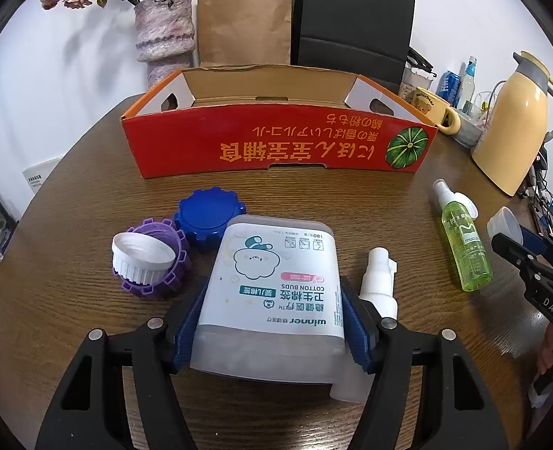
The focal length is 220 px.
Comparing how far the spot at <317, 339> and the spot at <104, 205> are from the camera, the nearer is the spot at <317, 339>.
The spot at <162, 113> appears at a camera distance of 143 millimetres.
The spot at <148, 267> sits 103 millimetres from the camera.
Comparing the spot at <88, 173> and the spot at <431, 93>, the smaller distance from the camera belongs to the spot at <88, 173>.
